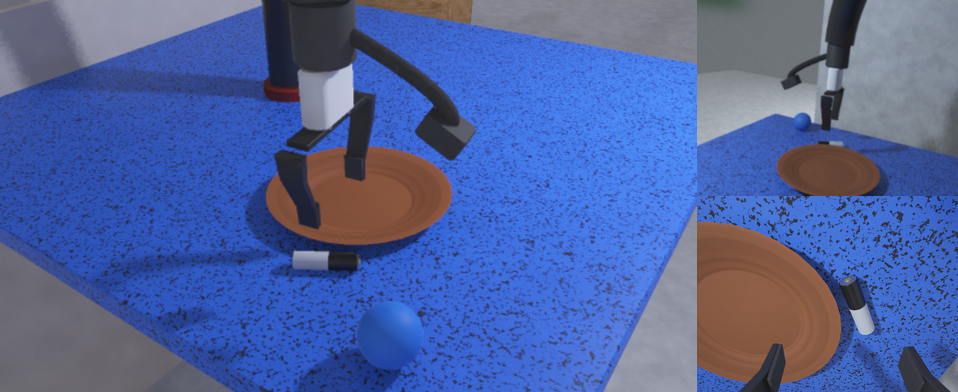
[INFO] the plate at (760,305) ↔ the battery at (856,304) distance (mm): 105
[INFO] line length the spot at (715,354) to the spot at (953,242) (mm): 294
[INFO] viewer distance to the battery at (856,304) (mm): 161
[INFO] which nearer the plate at (760,305) or the spot at (763,212): spot at (763,212)
